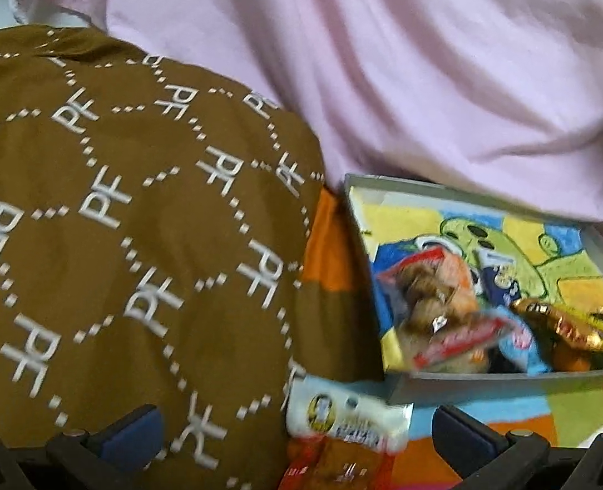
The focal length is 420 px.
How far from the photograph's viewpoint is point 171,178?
24.3 centimetres

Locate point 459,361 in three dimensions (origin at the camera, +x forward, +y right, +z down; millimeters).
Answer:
(234, 97, 69)

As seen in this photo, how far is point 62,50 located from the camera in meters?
0.261

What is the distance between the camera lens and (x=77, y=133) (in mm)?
233

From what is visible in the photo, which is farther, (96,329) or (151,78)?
(151,78)

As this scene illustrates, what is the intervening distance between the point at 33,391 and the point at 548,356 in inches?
13.42

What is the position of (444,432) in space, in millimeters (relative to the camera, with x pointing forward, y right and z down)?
(118, 47, 59)

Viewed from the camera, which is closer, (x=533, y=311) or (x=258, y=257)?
(x=258, y=257)

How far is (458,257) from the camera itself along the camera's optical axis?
13.15 inches

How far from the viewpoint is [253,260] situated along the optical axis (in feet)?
0.807

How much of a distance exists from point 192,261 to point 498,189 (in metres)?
0.366

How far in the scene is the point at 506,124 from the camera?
43.6 centimetres

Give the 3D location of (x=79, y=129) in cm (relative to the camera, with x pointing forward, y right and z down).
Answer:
(23.5, -14.1, -8.0)

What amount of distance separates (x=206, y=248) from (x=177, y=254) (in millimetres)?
18

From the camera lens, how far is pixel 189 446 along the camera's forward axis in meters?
0.179

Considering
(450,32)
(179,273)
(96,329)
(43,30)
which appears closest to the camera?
(96,329)

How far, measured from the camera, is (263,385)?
0.738 ft

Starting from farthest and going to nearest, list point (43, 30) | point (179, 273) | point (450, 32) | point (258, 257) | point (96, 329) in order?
point (450, 32), point (43, 30), point (258, 257), point (179, 273), point (96, 329)

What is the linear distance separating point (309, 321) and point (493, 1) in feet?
1.432

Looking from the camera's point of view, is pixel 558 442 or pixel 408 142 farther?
pixel 408 142

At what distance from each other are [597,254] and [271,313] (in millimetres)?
455

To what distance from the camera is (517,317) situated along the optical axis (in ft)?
0.972

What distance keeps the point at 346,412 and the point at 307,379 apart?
0.034 meters
